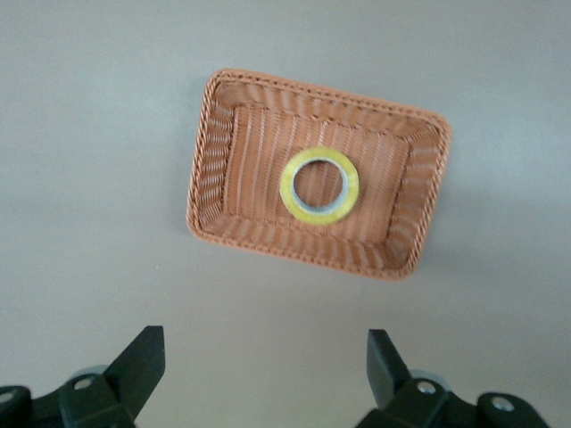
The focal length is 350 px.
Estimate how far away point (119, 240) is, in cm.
57.8
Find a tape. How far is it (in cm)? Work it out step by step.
Location: (327, 214)
Edges: (280, 185), (358, 185)
Size in the image = 358 − 280 = 78 px
Real size ≈ 11.0 cm
Depth = focal length × real size ÷ size in the image = 350 × 11.0 ÷ 78 = 49.4 cm
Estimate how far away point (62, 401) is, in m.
0.10
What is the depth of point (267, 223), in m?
0.56
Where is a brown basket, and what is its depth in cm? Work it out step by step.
Location: (260, 119)
Edges: (195, 148), (435, 201)
Size in the image = √((435 − 195)² + (201 − 148)²) = 246 px
Real size ≈ 34.5 cm
Depth = focal length × real size ÷ size in the image = 350 × 34.5 ÷ 246 = 49.1 cm
